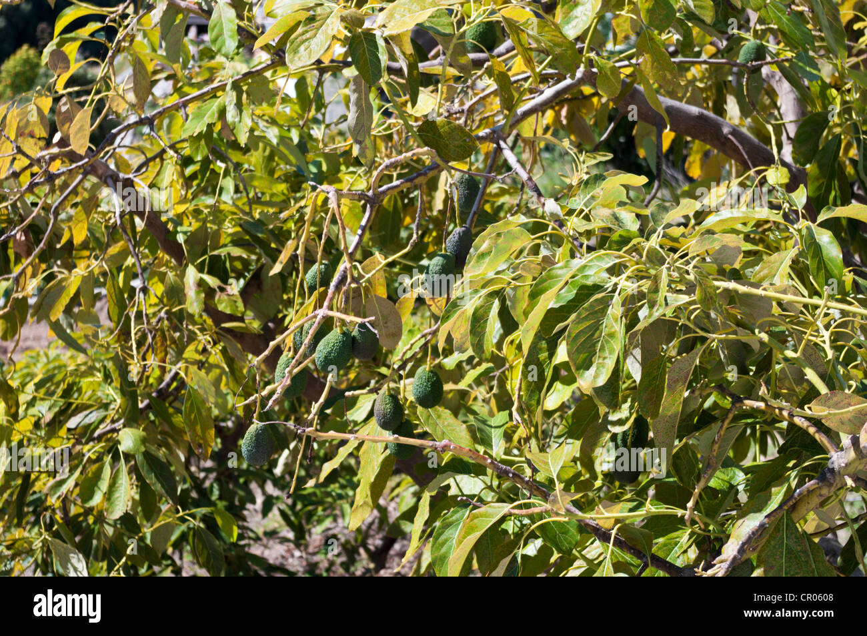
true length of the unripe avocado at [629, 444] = 10 centimetres
